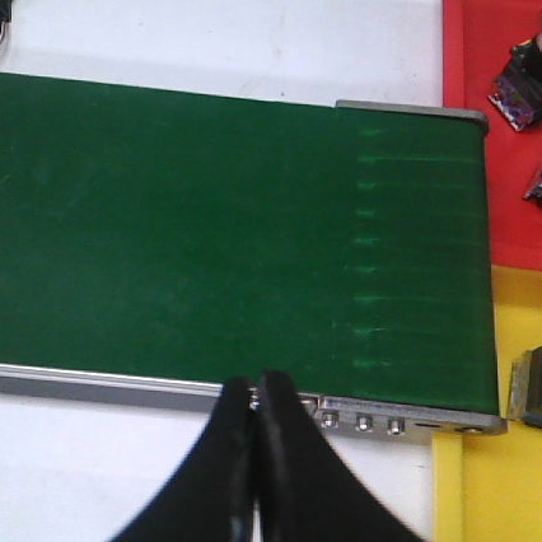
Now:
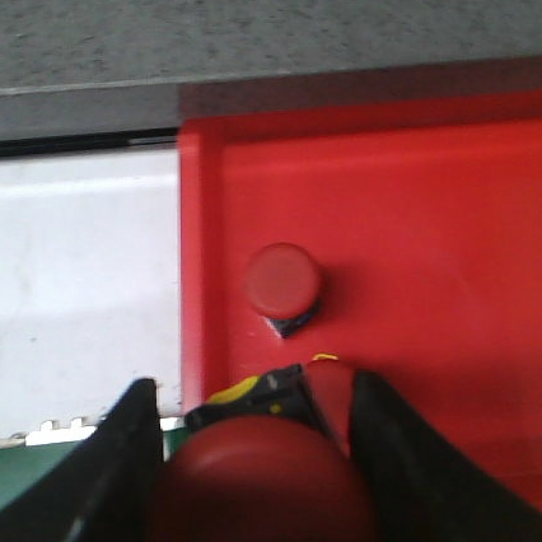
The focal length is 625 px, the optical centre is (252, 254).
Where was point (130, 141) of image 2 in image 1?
out of view
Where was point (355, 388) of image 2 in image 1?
on the gripper
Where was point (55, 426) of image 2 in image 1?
hidden
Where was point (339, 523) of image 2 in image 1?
moved
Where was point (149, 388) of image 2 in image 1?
on the gripper
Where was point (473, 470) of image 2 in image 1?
on the gripper
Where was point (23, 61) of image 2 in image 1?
out of view
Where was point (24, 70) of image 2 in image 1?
out of view
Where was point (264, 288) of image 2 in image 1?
out of view
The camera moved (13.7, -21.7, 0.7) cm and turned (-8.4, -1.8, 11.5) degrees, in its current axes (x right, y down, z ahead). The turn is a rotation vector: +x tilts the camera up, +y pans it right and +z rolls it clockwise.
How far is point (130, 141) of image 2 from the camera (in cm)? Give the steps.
Same point in image 1: out of view, so can't triangulate
Estimated depth ≈ 41.3 cm
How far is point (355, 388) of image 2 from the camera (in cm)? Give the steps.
Same point in image 1: it moves with the camera, so can't triangulate
Estimated depth ≈ 10.9 cm
